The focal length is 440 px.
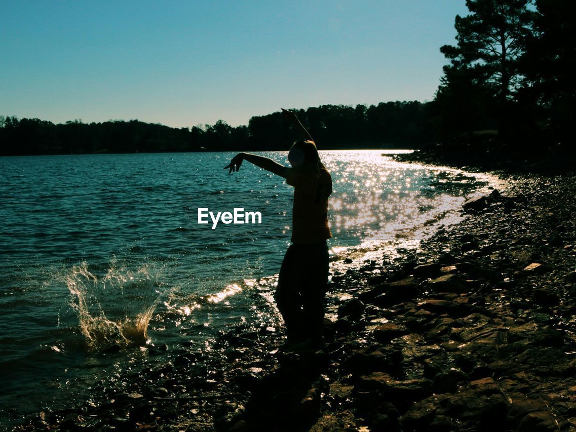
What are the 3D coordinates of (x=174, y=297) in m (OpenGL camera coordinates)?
(-2.45, -1.74, -9.43)

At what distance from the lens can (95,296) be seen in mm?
9577

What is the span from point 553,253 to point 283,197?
25.5 m

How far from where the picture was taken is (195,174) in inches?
2497

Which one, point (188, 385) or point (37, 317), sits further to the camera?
point (37, 317)

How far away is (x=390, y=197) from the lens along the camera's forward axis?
28821 mm

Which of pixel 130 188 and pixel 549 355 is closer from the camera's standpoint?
pixel 549 355

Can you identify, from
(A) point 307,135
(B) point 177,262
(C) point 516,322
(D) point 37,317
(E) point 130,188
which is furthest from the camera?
(E) point 130,188

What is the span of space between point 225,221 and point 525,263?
1468 cm

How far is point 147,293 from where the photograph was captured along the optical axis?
9.71m

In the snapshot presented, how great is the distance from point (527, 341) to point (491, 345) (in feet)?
1.09

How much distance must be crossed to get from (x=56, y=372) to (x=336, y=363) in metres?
4.01

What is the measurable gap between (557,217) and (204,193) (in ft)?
92.3

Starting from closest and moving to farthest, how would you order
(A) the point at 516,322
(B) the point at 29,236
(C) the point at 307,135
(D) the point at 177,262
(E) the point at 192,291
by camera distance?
(A) the point at 516,322, (C) the point at 307,135, (E) the point at 192,291, (D) the point at 177,262, (B) the point at 29,236

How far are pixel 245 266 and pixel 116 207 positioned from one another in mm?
17269

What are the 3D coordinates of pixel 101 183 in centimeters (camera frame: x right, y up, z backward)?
(-2018, 350, -4734)

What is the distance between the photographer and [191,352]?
6579 millimetres

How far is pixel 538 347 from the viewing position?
4.38m

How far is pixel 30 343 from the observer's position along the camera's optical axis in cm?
718

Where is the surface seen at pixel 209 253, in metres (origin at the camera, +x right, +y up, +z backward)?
(-2.46, -1.17, -13.79)

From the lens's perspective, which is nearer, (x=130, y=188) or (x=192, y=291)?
(x=192, y=291)

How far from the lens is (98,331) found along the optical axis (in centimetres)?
759

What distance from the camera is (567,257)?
24.8 feet
